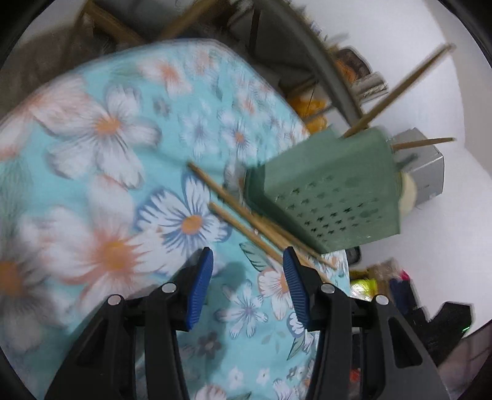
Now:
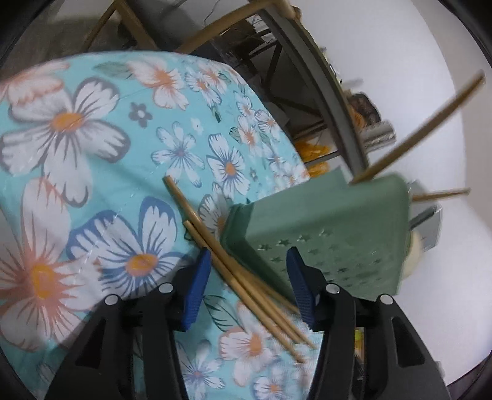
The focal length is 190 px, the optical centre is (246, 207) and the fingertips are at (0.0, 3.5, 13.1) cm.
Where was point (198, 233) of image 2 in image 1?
[225, 194]
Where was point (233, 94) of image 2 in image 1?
[226, 69]
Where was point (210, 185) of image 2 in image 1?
[227, 154]
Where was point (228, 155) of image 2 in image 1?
[235, 126]
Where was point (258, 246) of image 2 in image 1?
[275, 197]
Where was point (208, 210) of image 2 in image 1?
[230, 174]
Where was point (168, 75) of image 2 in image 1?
[171, 67]
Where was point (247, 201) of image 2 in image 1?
[258, 163]
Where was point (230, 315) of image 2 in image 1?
[262, 257]
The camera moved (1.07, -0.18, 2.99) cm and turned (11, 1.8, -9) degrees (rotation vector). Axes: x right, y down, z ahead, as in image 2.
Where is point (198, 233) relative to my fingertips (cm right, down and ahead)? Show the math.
Match in image 1: (225, 194)
Lens distortion: too large to triangulate
Depth ≈ 11.8 cm
Right of the camera = (x − centre x) × depth / focal length = (198 − 246) × 11.8 / 190 = -3.0 cm
Down from the camera = (y − centre y) × depth / focal length = (233 − 207) × 11.8 / 190 = 1.6 cm
Offset = (right, down, depth) − fingertips = (-3.0, 1.6, 11.8) − (0.0, 3.5, 13.1) = (-3.0, -1.9, -1.3) cm
Between the fingers? no
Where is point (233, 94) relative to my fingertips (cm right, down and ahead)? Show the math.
Match in image 1: (226, 69)
Lens distortion: too large to triangulate
Depth ≈ 25.4 cm
Right of the camera ≈ -2.0 cm
Down from the camera ≈ -17.4 cm
Offset = (right, down, depth) − fingertips = (-2.0, -17.4, 25.4) − (0.0, 3.5, 13.1) = (-2.0, -20.9, 12.3) cm
Between the fingers? no
